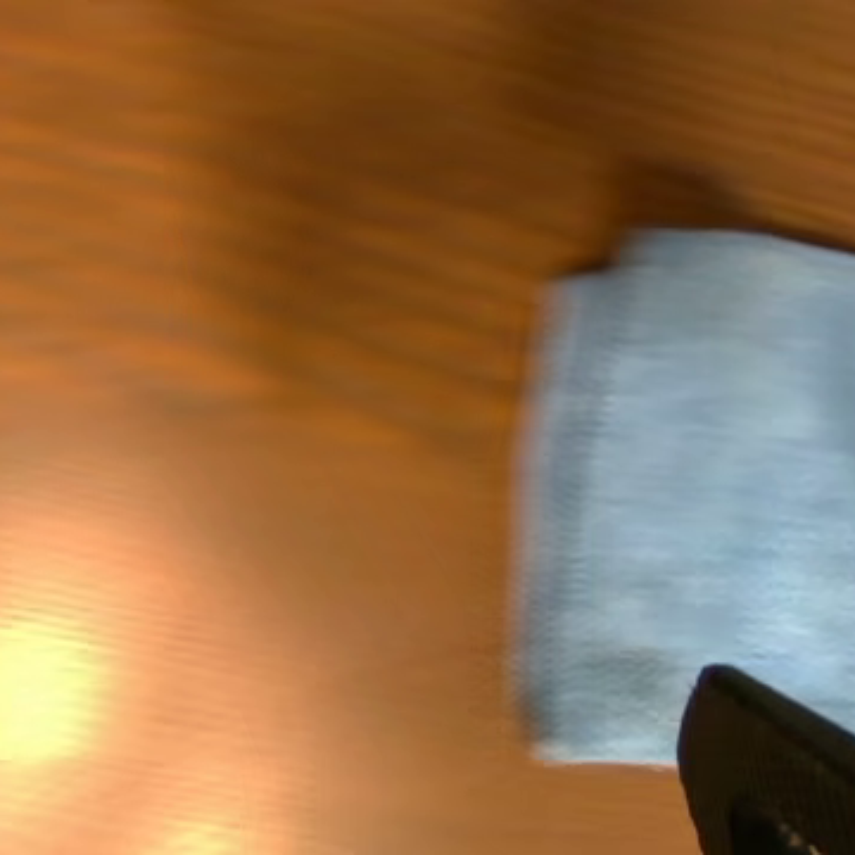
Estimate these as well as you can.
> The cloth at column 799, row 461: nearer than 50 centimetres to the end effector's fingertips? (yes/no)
yes
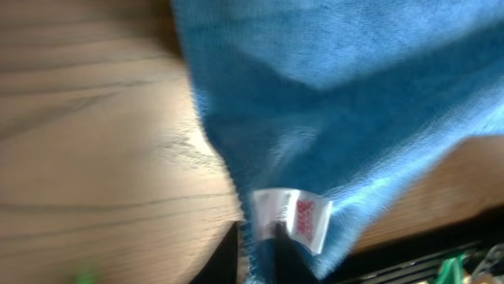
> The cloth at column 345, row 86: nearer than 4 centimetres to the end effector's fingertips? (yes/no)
no
